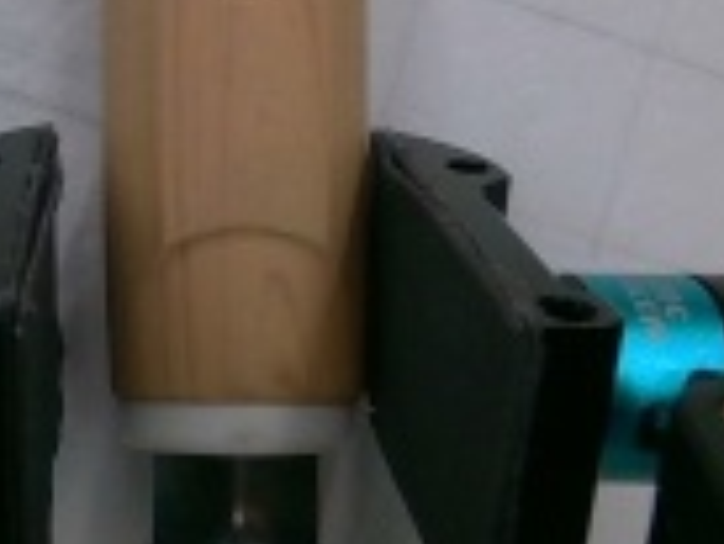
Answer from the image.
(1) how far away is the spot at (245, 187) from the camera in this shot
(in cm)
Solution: about 8.6 centimeters
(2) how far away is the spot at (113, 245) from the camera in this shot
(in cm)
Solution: about 8.8 centimeters
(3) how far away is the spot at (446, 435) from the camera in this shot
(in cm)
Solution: about 8.1 centimeters
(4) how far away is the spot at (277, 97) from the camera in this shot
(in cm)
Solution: about 8.7 centimeters
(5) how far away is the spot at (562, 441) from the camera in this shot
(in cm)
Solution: about 7.4 centimeters
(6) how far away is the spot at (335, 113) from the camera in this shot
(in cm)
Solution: about 9.0 centimeters
